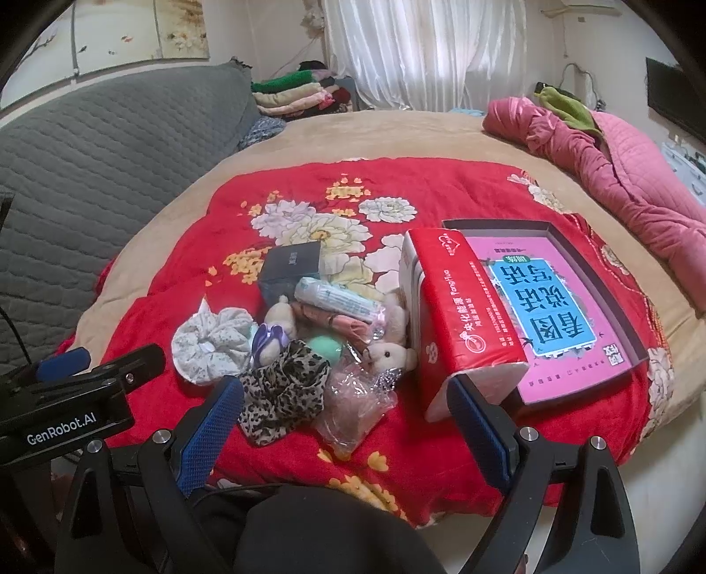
The distance from the camera to the spot at column 278, row 341 is 9.5 inches.
Comparing the spot at column 402, row 426 with the spot at column 406, row 94, the object at greater depth is the spot at column 406, row 94.
The spot at column 329, row 205 sits deeper in the scene than the spot at column 123, row 310, by 5.9 inches.
Measured in 3D, the distance from the spot at column 294, row 455 to the spot at column 406, row 94 is 114.4 inches.
Measured from the camera, the spot at column 294, row 455 is 8.3 inches away.
The spot at column 438, row 439 appears at a camera distance of 8.2 inches.
